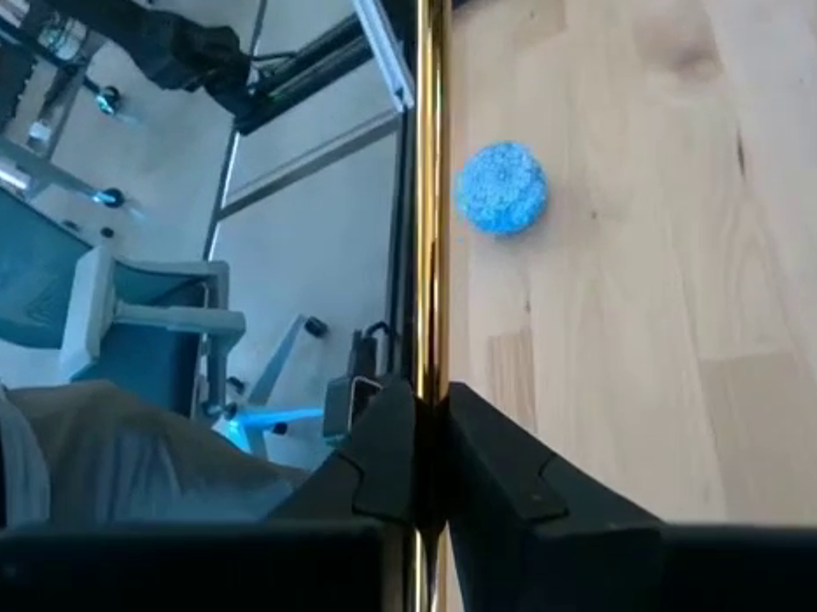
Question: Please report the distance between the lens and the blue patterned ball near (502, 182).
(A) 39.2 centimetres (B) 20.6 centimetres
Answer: A

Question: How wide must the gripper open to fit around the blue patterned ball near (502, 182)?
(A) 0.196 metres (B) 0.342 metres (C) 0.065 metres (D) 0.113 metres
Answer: C

